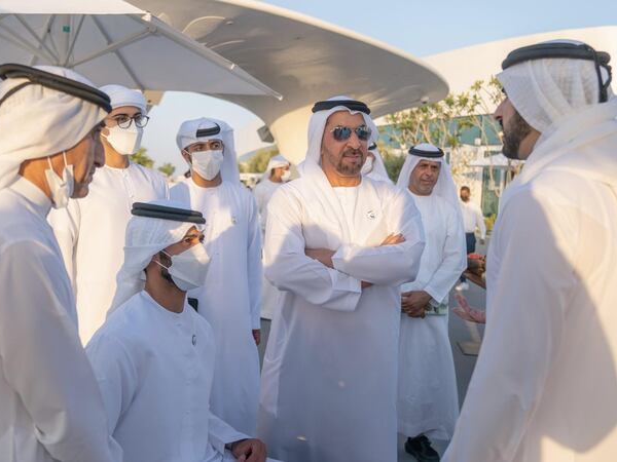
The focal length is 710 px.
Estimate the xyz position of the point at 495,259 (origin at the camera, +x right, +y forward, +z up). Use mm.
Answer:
(549, 2098, -83)

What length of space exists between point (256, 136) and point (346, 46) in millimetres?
40998

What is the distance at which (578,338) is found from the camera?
6.36ft

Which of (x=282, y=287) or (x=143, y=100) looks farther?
(x=143, y=100)

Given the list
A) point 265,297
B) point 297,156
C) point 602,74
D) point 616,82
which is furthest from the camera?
point 616,82

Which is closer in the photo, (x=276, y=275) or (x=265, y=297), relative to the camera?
(x=276, y=275)

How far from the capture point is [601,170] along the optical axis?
1.97 meters

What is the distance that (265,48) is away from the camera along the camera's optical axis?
22455 mm

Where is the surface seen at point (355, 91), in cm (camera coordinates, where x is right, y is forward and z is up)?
(181, 2755, 541)

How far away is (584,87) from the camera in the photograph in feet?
6.89

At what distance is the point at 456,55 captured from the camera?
1825 inches

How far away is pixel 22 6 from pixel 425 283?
362 cm

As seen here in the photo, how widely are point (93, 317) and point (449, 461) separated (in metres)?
2.39

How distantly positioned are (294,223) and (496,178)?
3937 centimetres

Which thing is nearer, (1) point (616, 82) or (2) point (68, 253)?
(2) point (68, 253)

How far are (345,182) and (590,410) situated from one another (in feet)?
7.14

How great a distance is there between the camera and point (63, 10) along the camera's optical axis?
511cm

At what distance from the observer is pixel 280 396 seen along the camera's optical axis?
3669 mm

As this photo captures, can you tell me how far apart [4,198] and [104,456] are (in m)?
0.70

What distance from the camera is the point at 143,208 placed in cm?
286

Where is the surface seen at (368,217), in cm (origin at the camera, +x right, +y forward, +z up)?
(32, 384, 8)

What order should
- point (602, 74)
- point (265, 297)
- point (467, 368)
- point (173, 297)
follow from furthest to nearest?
1. point (265, 297)
2. point (467, 368)
3. point (173, 297)
4. point (602, 74)

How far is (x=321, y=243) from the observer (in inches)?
148
